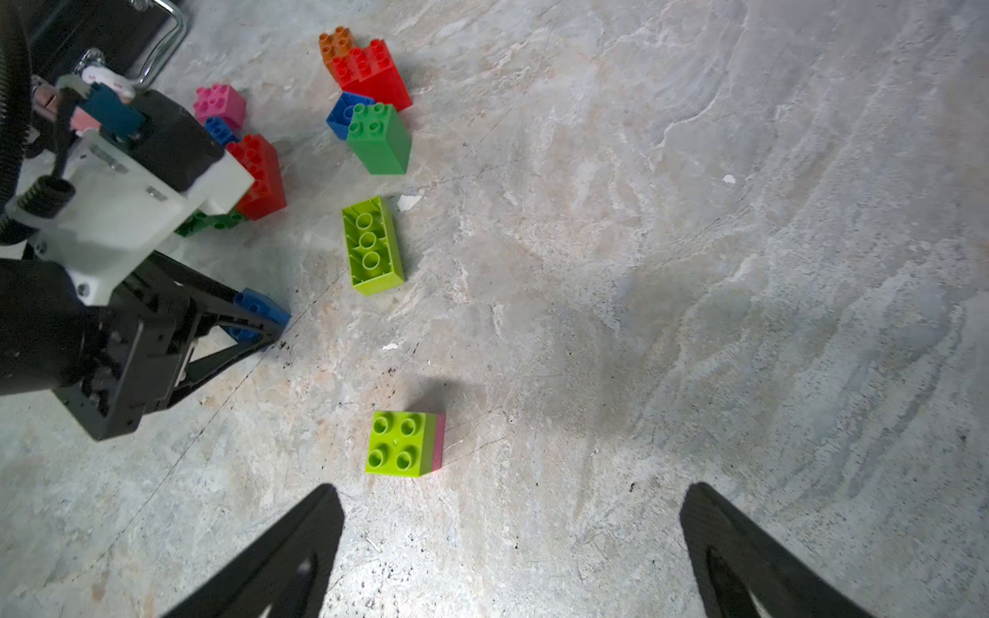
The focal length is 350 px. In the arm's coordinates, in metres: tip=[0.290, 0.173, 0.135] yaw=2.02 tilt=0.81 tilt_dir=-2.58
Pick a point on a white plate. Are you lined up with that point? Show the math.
White plate: at (135, 196)
Where the gripper would land if lowered straight down: (529, 466)
Error right in the picture ≈ -0.178 m
Error up in the picture ≈ 0.115 m
Picture right, in the arm's axes = (cos(yaw), sin(yaw)) = (cos(2.02), sin(2.02)) = (-0.434, 0.901)
Picture up, in the arm's axes = (-sin(yaw), cos(yaw)) = (-0.901, -0.434)
Move = error right × picture right + error up × picture up = -0.178 × (-0.434, 0.901) + 0.115 × (-0.901, -0.434) = (-0.026, -0.210) m
New position = tip + move = (0.290, 0.173) + (-0.026, -0.210) = (0.264, -0.037) m
Length of the move = √((-0.026)² + (-0.210)²) = 0.212 m
Lined up (within 0.02 m)? 0.212 ≥ 0.02, so no
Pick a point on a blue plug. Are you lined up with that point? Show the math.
Blue plug: at (112, 109)
Where the gripper would land if lowered straight down: (529, 466)
Error right in the picture ≈ -0.179 m
Error up in the picture ≈ 0.145 m
Picture right, in the arm's axes = (cos(yaw), sin(yaw)) = (cos(2.02), sin(2.02)) = (-0.434, 0.901)
Picture up, in the arm's axes = (-sin(yaw), cos(yaw)) = (-0.901, -0.434)
Move = error right × picture right + error up × picture up = -0.179 × (-0.434, 0.901) + 0.145 × (-0.901, -0.434) = (-0.053, -0.224) m
New position = tip + move = (0.290, 0.173) + (-0.053, -0.224) = (0.237, -0.051) m
Length of the move = √((-0.053)² + (-0.224)²) = 0.230 m
Lined up (within 0.02 m)? 0.230 ≥ 0.02, so no
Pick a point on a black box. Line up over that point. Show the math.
Black box: at (176, 140)
Where the gripper would land if lowered straight down: (529, 466)
Error right in the picture ≈ -0.163 m
Error up in the picture ≈ 0.142 m
Picture right, in the arm's axes = (cos(yaw), sin(yaw)) = (cos(2.02), sin(2.02)) = (-0.434, 0.901)
Picture up, in the arm's axes = (-sin(yaw), cos(yaw)) = (-0.901, -0.434)
Move = error right × picture right + error up × picture up = -0.163 × (-0.434, 0.901) + 0.142 × (-0.901, -0.434) = (-0.057, -0.208) m
New position = tip + move = (0.290, 0.173) + (-0.057, -0.208) = (0.233, -0.035) m
Length of the move = √((-0.057)² + (-0.208)²) = 0.216 m
Lined up before moving (within 0.02 m)? 0.216 ≥ 0.02, so no
